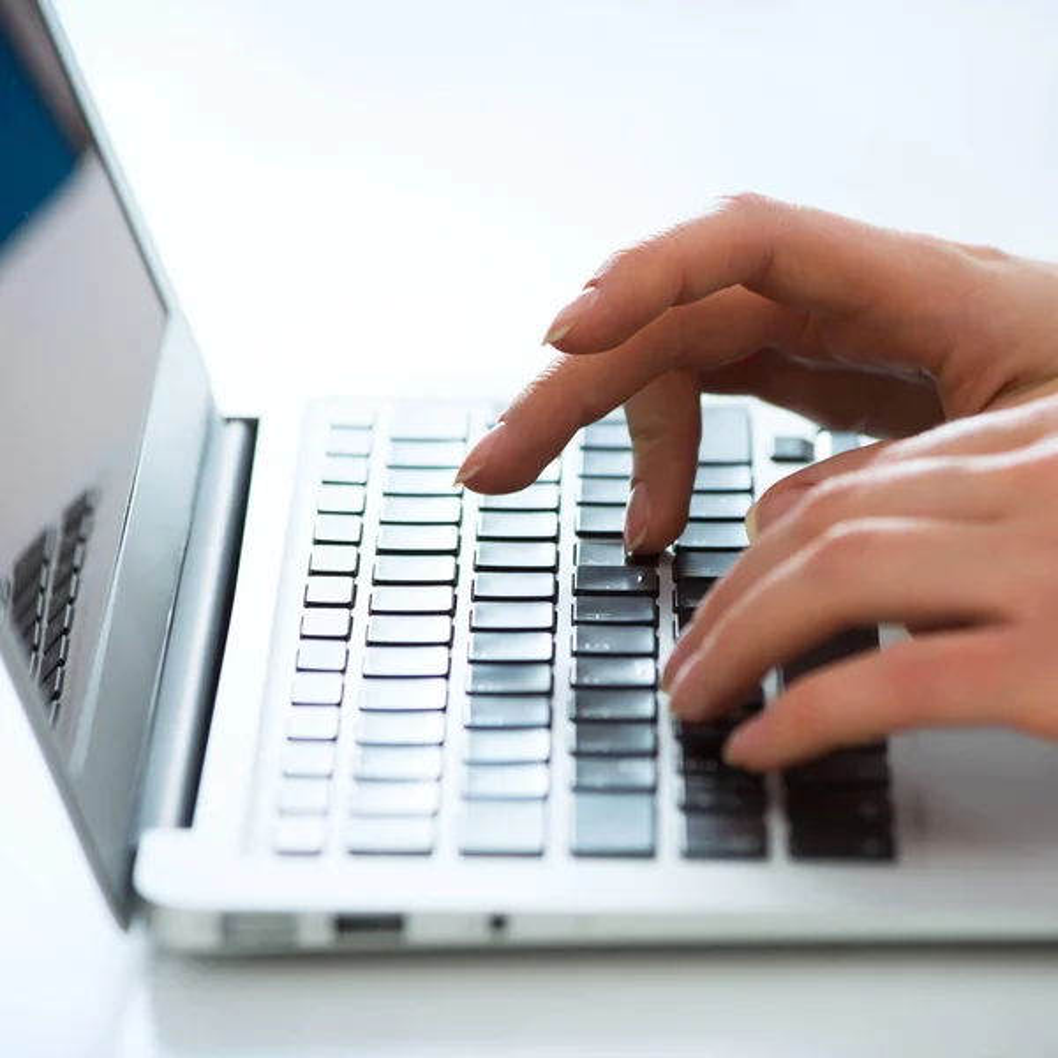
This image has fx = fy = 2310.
max dimension of the black key @ [401, 729]: 1.5 cm
length estimate for the keyboard key @ [397, 762]: 1.5 cm
distance camera to the laptop hinge @ [198, 632]: 43.3 cm
the laptop keyboard @ [531, 667] depth estimate: 41.7 cm
